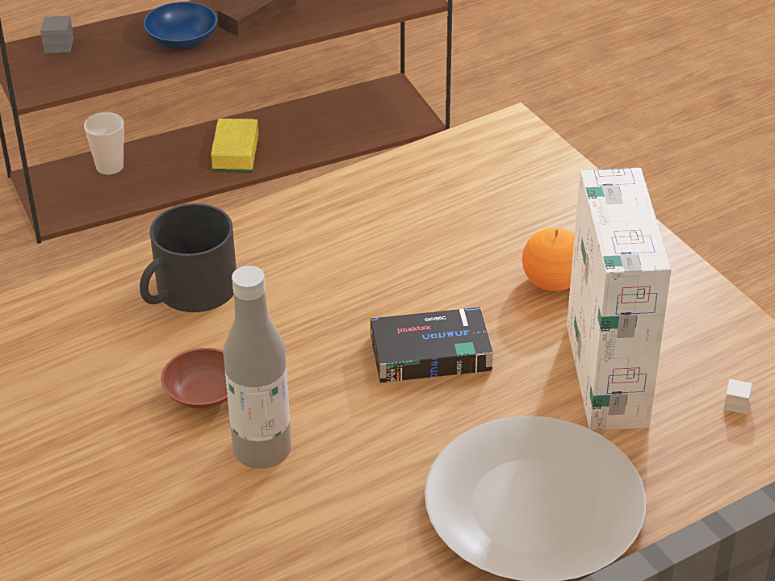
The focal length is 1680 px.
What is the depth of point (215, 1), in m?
2.980
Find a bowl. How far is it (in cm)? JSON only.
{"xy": [196, 378], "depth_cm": 178.9}
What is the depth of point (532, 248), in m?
1.865
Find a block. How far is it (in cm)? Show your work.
Position in the image: (738, 396)
Edges: (735, 412), (740, 381)
Size in the image = sqrt((740 - 735)^2 + (412 - 381)^2) = 31 px
Physical size ≈ 3.3 cm
Depth = focal length * physical size / size in the image = 1680 * 3.3 / 31 = 178.8 cm
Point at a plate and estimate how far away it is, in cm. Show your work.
Position in the image: (535, 499)
Edges: (425, 498), (645, 498)
Size in the image = 645 - 425 = 220 px
Physical size ≈ 21.4 cm
Depth = focal length * physical size / size in the image = 1680 * 21.4 / 220 = 163.4 cm
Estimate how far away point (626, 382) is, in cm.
168.9
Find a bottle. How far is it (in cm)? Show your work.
Position in the image: (256, 377)
Edges: (225, 369), (286, 364)
Size in the image = sqrt((286 - 225)^2 + (369 - 364)^2) = 61 px
Physical size ≈ 5.8 cm
Depth = focal length * physical size / size in the image = 1680 * 5.8 / 61 = 159.7 cm
